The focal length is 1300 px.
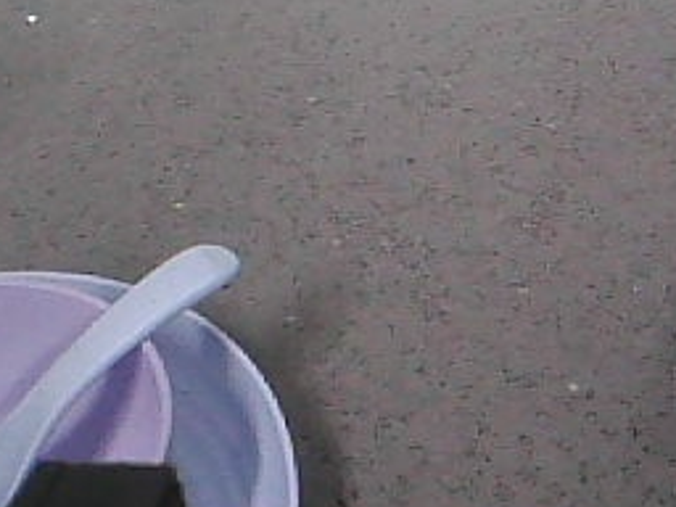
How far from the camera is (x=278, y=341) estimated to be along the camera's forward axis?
1.545ft

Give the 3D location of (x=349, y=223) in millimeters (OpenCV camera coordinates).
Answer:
(5, -12, 513)

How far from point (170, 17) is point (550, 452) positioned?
1.043 ft

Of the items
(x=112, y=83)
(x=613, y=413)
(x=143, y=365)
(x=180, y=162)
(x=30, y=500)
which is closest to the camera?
(x=30, y=500)

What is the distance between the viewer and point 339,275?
0.492 metres

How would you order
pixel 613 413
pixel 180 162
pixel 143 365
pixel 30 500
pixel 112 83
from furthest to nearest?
pixel 112 83, pixel 180 162, pixel 613 413, pixel 143 365, pixel 30 500

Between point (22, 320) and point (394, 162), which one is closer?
point (22, 320)

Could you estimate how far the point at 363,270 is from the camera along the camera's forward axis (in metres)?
0.492

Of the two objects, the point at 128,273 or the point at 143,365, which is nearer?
the point at 143,365

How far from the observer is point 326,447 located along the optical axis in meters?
0.433

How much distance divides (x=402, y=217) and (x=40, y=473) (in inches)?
16.02

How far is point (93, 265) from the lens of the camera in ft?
1.681

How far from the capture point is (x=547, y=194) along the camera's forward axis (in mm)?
511

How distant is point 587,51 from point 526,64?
29 millimetres

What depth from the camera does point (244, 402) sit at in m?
0.417

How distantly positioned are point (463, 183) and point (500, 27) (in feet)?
0.369

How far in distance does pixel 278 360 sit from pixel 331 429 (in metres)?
0.038

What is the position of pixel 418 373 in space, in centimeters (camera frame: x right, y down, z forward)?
(2.8, 4.1, 45.1)

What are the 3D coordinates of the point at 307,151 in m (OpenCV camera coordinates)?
(-0.012, -0.043, 0.548)

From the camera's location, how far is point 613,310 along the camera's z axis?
46.0 cm

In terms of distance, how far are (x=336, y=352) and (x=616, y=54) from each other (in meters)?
0.208

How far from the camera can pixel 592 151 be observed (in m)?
0.526

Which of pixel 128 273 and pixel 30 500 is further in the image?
pixel 128 273
